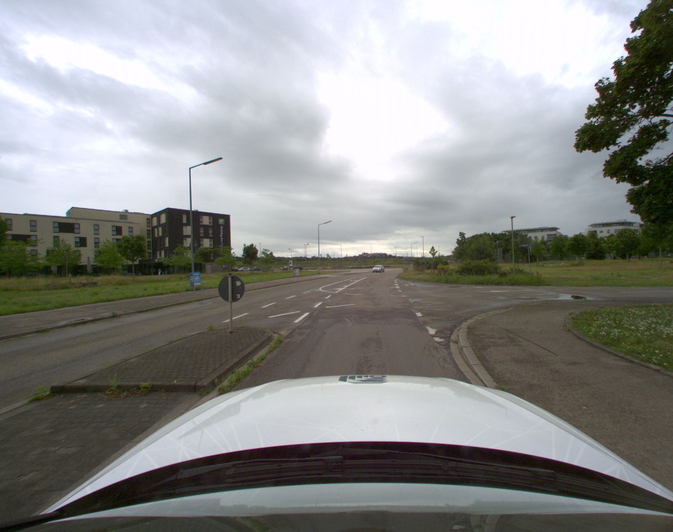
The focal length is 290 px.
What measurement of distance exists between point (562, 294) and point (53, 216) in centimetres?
9203

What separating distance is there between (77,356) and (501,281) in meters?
23.5

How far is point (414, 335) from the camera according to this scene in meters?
6.34

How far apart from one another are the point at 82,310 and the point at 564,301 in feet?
60.8

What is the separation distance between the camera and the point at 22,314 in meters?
11.5

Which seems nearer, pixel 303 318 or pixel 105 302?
pixel 303 318

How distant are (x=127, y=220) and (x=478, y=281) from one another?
8697 cm

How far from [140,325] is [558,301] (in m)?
14.2

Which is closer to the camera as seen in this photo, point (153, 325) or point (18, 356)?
point (18, 356)

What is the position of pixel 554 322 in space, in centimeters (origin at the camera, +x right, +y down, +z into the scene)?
(515, 132, 648)

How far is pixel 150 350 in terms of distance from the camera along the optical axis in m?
5.72

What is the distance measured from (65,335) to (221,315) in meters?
3.69

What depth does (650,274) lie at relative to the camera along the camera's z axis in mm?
21482

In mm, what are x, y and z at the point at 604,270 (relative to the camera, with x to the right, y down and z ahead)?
(25709, 489, 25841)

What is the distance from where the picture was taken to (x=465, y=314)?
8.97 m

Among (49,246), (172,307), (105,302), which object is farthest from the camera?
(49,246)

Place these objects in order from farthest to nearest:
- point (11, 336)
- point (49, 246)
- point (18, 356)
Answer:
point (49, 246) > point (11, 336) > point (18, 356)

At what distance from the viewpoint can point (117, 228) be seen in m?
75.3

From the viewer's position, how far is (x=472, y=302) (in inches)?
459

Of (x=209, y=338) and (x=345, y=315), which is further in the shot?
(x=345, y=315)

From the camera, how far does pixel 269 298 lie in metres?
15.0

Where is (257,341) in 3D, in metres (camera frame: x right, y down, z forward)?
(-1.55, 1.49, 6.00)

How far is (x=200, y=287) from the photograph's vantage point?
827 inches
